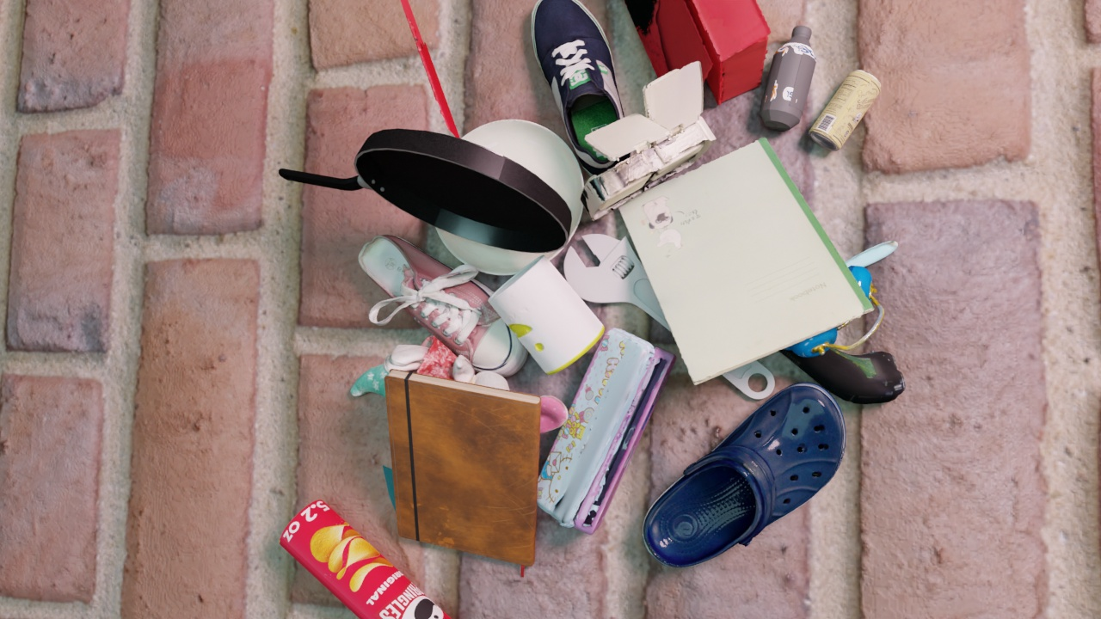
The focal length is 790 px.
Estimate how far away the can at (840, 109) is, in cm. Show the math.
Edges: (870, 74), (820, 145)
True span across the line of sight ≈ 9.4 cm
Apparent span = sqrt((870 - 820)^2 + (145 - 74)^2) = 87 px
Distance = focal length * true span / apparent span = 790 * 9.4 / 87 = 85.4 cm
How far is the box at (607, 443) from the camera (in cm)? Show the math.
Edges: (644, 340), (560, 525)
True span across the line of sight ≈ 21.8 cm
Apparent span = sqrt((644 - 560)^2 + (525 - 340)^2) = 203 px
Distance = focal length * true span / apparent span = 790 * 21.8 / 203 = 84.8 cm
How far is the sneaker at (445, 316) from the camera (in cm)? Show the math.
Edges: (371, 240), (524, 363)
True span across the line of sight ≈ 22.4 cm
Apparent span = sqrt((524 - 371)^2 + (363 - 240)^2) = 196 px
Distance = focal length * true span / apparent span = 790 * 22.4 / 196 = 90.3 cm
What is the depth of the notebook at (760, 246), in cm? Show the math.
Edges: (704, 163), (784, 349)
True span across the line of sight ≈ 21.0 cm
Apparent span = sqrt((784 - 704)^2 + (349 - 163)^2) = 202 px
Distance = focal length * true span / apparent span = 790 * 21.0 / 202 = 82.1 cm
